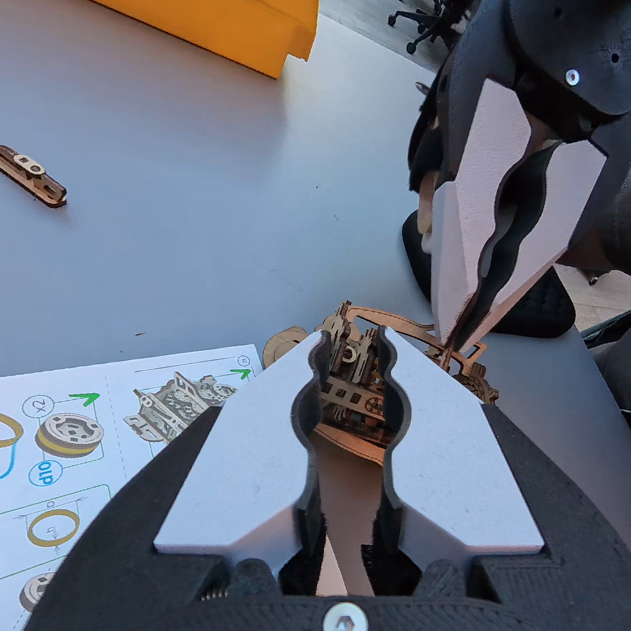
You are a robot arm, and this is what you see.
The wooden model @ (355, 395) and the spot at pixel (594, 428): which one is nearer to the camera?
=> The wooden model @ (355, 395), I think.
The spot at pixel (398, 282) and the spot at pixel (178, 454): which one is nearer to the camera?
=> The spot at pixel (178, 454), I think.
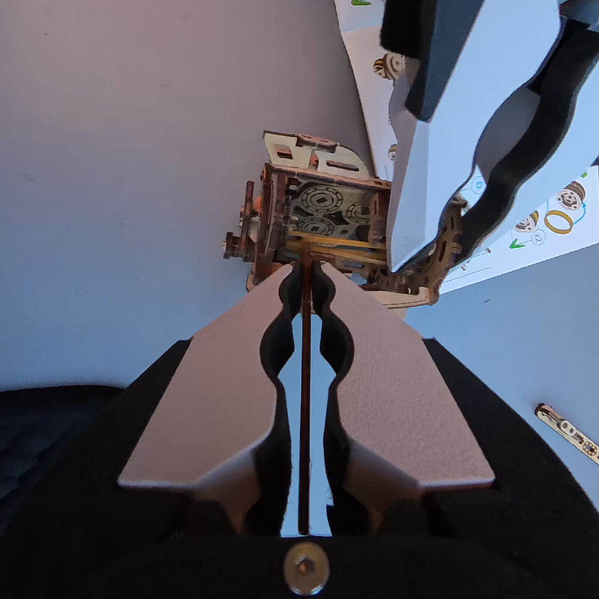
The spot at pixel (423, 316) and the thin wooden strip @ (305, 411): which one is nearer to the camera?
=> The thin wooden strip @ (305, 411), I think.
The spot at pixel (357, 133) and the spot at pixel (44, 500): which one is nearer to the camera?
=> The spot at pixel (44, 500), I think.
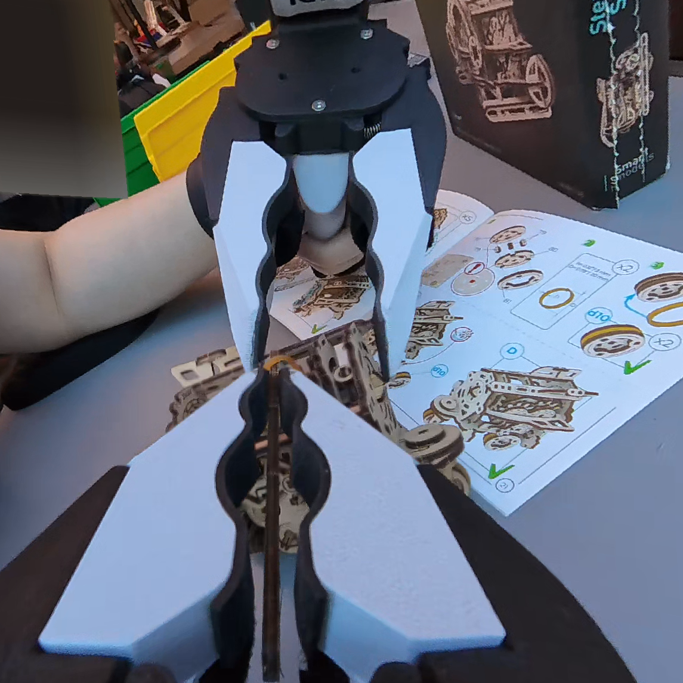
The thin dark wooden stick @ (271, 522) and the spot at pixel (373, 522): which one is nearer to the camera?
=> The spot at pixel (373, 522), I think.
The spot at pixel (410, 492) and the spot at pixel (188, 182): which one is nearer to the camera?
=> The spot at pixel (410, 492), I think.
